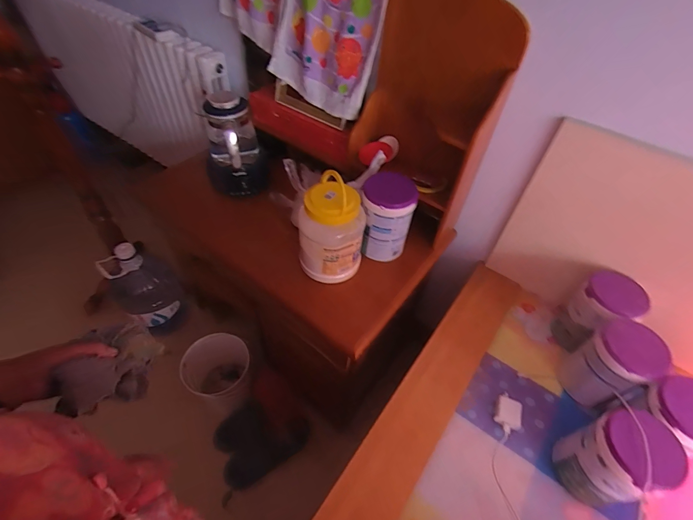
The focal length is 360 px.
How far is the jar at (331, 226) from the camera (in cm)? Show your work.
Edge pixels: (331, 170), (331, 284)
Actual size ≈ 26.4 cm
Apparent size = 284 - 170 = 114 px
Depth = focal length · actual size / apparent size = 360 · 26.4 / 114 = 83.4 cm
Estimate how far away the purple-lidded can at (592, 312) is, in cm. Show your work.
Edge pixels: (551, 337), (645, 291)
Actual size ≈ 25.1 cm
Apparent size = √((645 - 551)² + (337 - 291)²) = 105 px
Depth = focal length · actual size / apparent size = 360 · 25.1 / 105 = 86.1 cm
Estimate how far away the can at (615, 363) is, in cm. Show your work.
Edge pixels: (561, 386), (664, 341)
Actual size ≈ 24.5 cm
Apparent size = √((664 - 561)² + (386 - 341)²) = 112 px
Depth = focal length · actual size / apparent size = 360 · 24.5 / 112 = 78.8 cm
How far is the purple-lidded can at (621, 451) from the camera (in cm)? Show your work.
Edge pixels: (552, 458), (688, 458)
Actual size ≈ 24.9 cm
Apparent size = 688 - 552 = 136 px
Depth = focal length · actual size / apparent size = 360 · 24.9 / 136 = 65.9 cm
